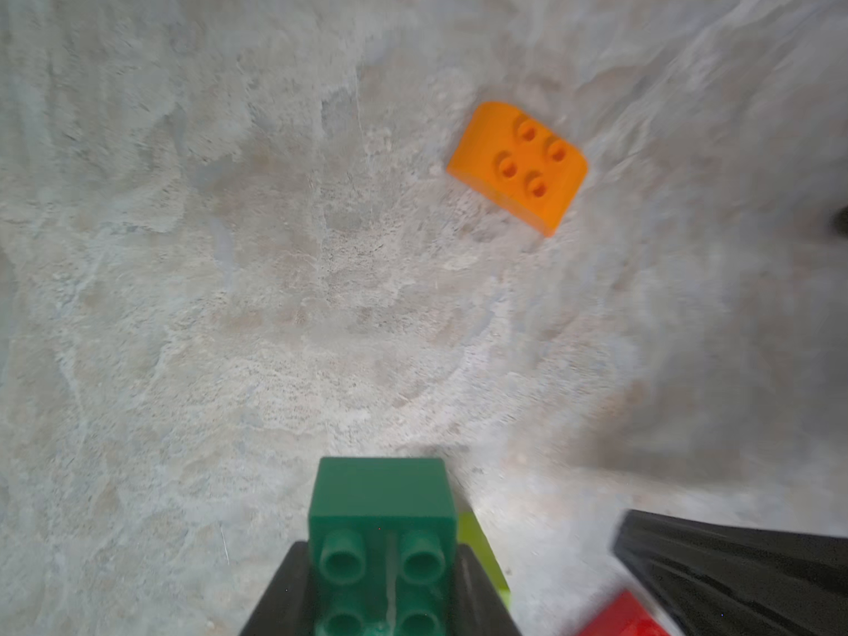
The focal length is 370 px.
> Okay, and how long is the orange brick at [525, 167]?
0.058 metres
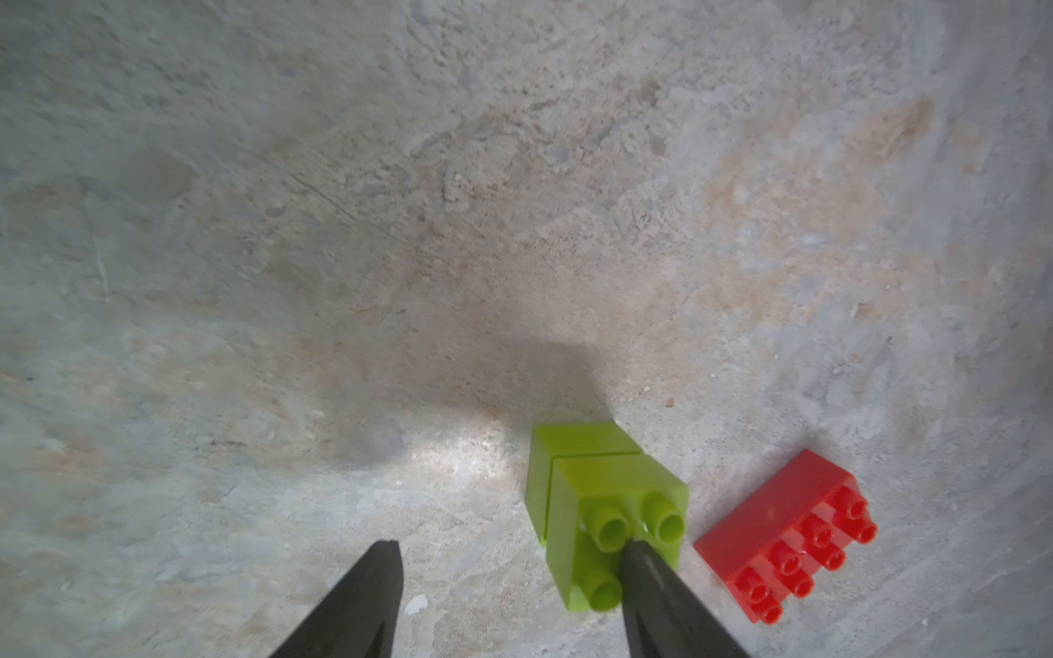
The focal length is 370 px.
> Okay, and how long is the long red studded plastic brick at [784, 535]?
0.062 metres
